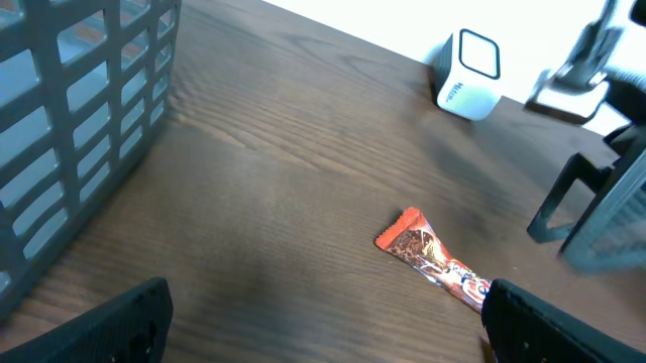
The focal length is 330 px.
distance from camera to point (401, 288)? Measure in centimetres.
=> 26.8 centimeters.
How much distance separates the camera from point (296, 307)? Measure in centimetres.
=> Its depth is about 22.8 centimeters.
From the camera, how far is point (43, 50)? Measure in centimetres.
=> Maybe 10.5 centimeters.
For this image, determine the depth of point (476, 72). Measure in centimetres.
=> Maybe 46.2 centimeters.
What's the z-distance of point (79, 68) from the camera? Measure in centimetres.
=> It's 12.5 centimeters away.
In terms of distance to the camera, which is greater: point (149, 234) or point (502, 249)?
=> Point (502, 249), by depth.
